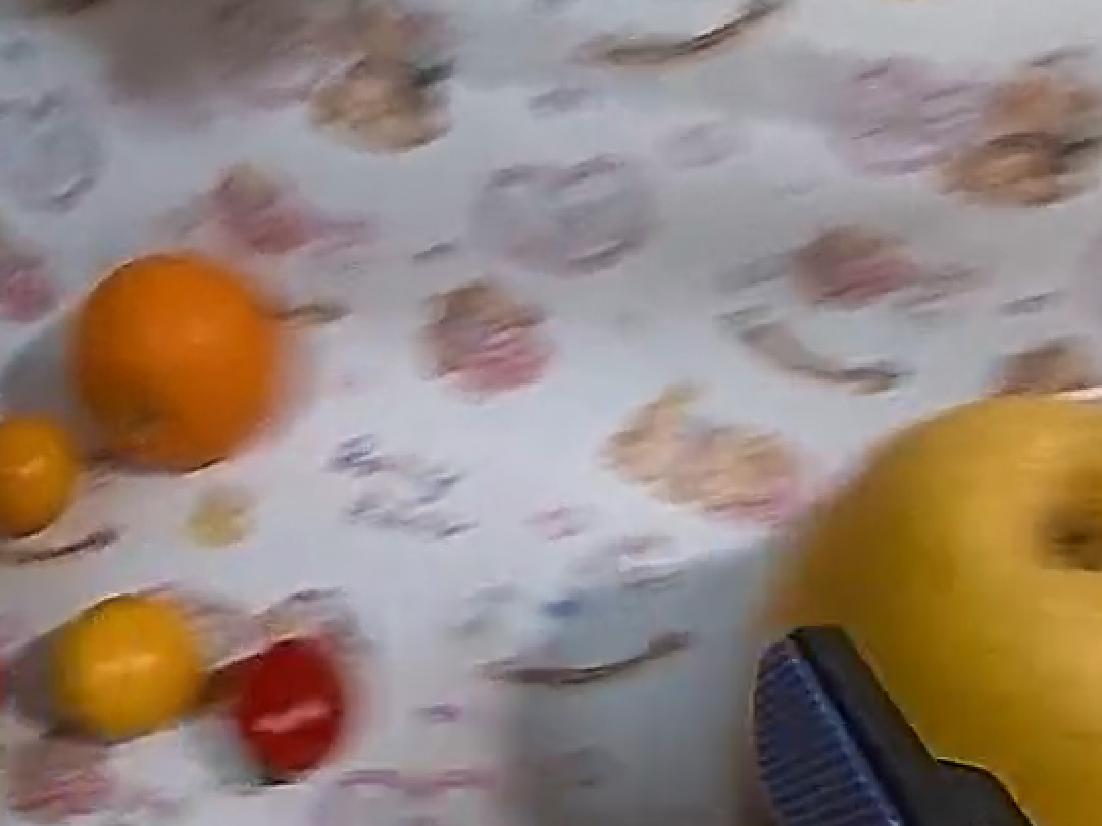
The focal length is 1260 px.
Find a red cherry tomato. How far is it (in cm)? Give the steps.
Location: (290, 700)
Endpoints: (261, 651), (322, 759)
Apparent size = sqrt((322 - 261)^2 + (759 - 651)^2) = 124 px
Physical size ≈ 2.4 cm
Depth = focal length * physical size / apparent size = 1260 * 2.4 / 124 = 24.4 cm
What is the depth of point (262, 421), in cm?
29.8
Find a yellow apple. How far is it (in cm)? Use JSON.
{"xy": [1052, 582], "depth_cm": 14.7}
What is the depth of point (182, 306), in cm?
28.4
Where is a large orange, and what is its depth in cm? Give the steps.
Location: (178, 341)
Endpoints: (176, 251), (176, 470)
Apparent size = 470 - 251 = 219 px
Physical size ≈ 5.2 cm
Depth = focal length * physical size / apparent size = 1260 * 5.2 / 219 = 29.9 cm
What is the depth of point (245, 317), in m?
0.289
